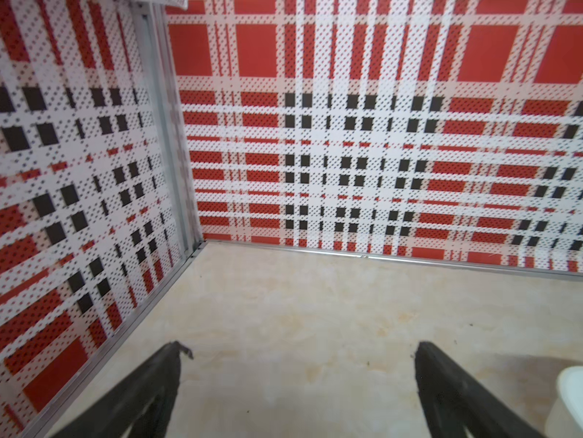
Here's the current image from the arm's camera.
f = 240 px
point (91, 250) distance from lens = 36 centimetres
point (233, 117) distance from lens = 48 centimetres
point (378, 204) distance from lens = 52 centimetres
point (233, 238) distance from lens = 60 centimetres
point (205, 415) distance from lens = 26 centimetres
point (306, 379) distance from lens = 29 centimetres
